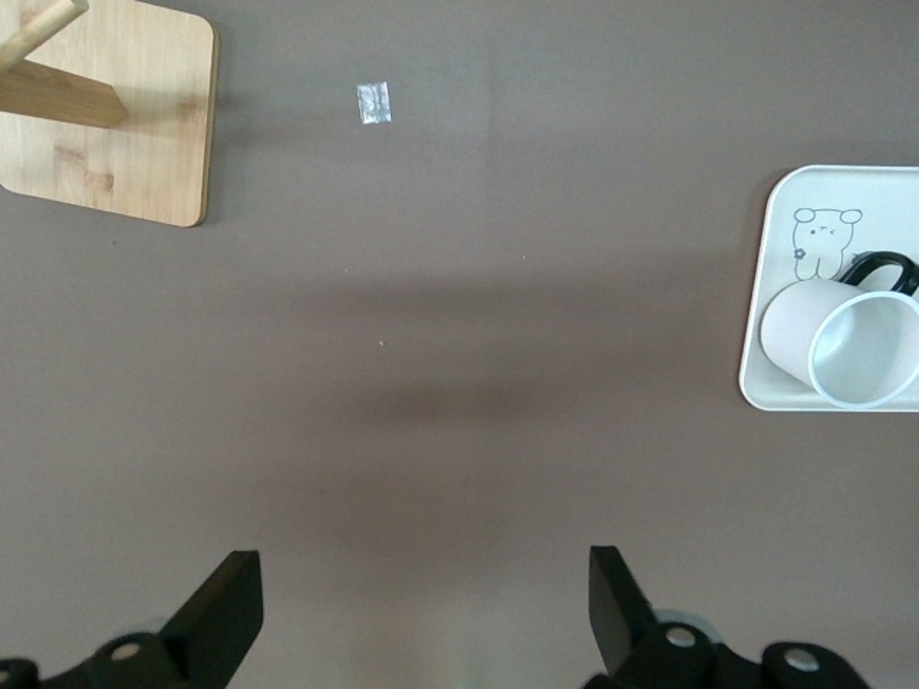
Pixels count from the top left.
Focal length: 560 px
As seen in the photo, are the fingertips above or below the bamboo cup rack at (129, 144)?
Below.

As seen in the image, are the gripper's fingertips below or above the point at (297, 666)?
Above.

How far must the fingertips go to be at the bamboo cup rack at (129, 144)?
44.4 centimeters.

